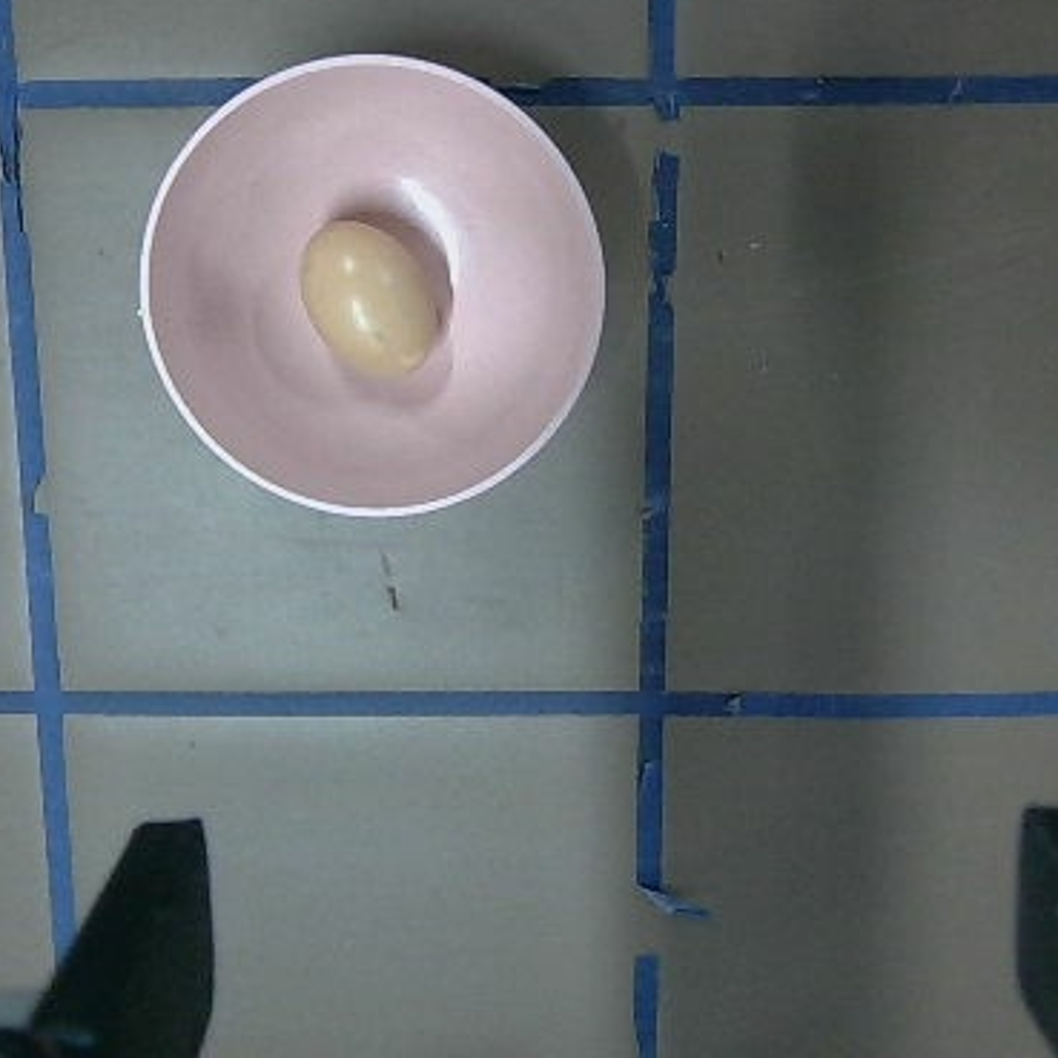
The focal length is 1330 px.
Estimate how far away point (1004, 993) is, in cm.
55.0
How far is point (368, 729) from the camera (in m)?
0.53
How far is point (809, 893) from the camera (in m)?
0.54
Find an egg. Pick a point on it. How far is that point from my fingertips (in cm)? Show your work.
Where the fingertips would meet: at (604, 851), depth ≈ 16.0 cm
Egg: at (368, 299), depth ≈ 45.6 cm
Forward = object depth - fingertip depth = 45.6 - 16.0 = 29.6 cm
Right of the fingertips ≈ -5.8 cm
Down from the fingertips ≈ -8.3 cm
Straight-line distance = √(forward² + right² + down²) = √(29.6² + (-5.8)² + (-8.3)²) = 31.3 cm
